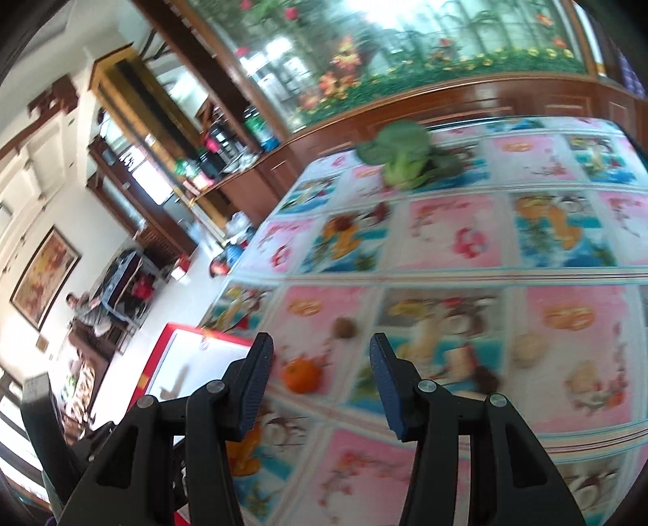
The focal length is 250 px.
- Depth estimate for the loose orange at column 301, row 375, please. (Unit: mm)
- 211 mm.
- dist the loose orange at column 301, row 375 to the point at column 152, row 251 in mm?
- 4312 mm.
- Given 6000 mm, is the point at column 152, row 251 nearer the camera than that? Write 1 for yes and 0 for no.
- 1
- Between the point at column 499, row 350 and the point at column 470, row 217, how much farther out is the latter in mm?
- 98 mm.
- By how much does the camera's distance to the point at column 184, row 384 exceed its distance to the point at column 520, row 325 in mm?
- 151 mm.
- Can you tell how far the point at column 291, row 442 is from the camera in mm?
- 193 mm.
- Estimate the distance from the camera to the point at column 280, row 483. (Unit: mm)
- 165 mm.
